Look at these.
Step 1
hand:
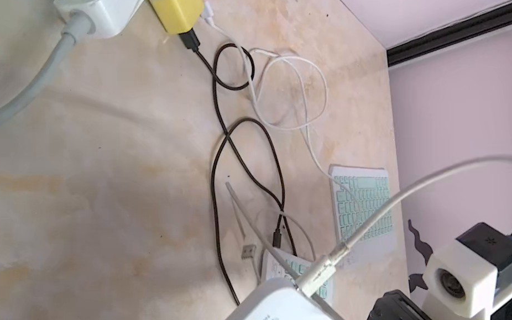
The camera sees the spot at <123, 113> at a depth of 29.6 centimetres.
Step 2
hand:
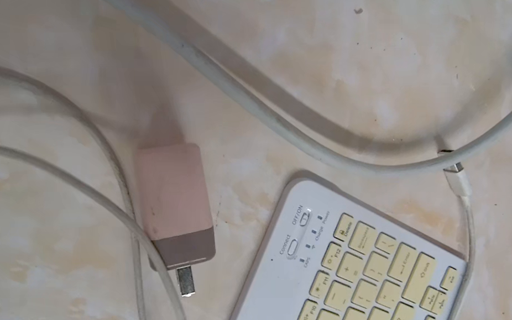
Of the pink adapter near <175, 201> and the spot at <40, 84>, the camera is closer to the pink adapter near <175, 201>.
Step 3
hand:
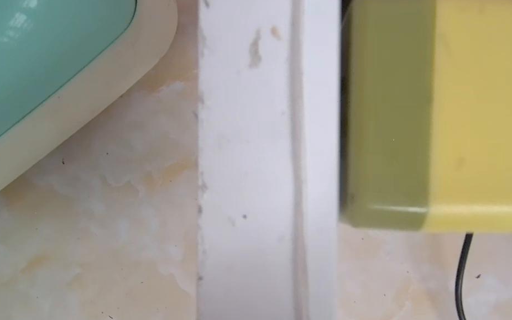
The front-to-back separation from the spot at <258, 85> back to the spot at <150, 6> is 13.4 centimetres.
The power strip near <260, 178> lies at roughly 6.1 centimetres from the camera.
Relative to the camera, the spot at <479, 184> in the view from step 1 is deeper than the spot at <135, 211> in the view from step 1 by 50.5 centimetres.
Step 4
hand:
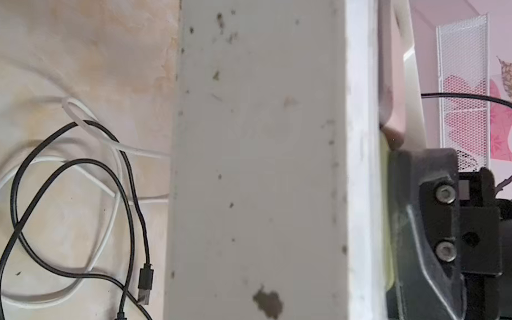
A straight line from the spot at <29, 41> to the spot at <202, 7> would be 25.1 centimetres long.
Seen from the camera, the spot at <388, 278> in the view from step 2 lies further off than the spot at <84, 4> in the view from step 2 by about 5.8 centimetres.
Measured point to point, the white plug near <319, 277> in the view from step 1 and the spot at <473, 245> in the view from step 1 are 11.9 centimetres apart.
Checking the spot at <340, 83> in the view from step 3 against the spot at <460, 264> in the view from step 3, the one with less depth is the spot at <340, 83> in the view from step 3.
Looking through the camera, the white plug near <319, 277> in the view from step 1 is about 14.7 centimetres away.
